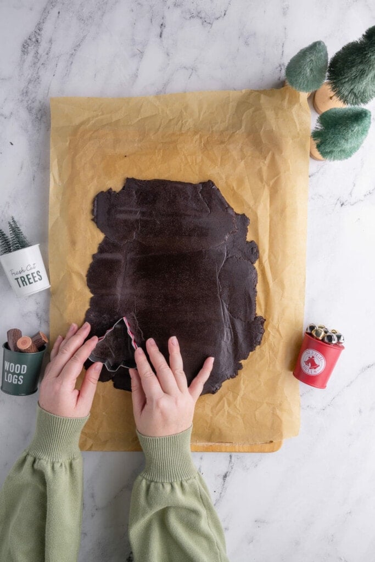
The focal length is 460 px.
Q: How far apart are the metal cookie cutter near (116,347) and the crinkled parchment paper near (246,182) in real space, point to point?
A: 27.9 centimetres
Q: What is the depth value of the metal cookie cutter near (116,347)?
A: 61.0 centimetres
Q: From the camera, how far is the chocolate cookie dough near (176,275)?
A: 61.5 centimetres
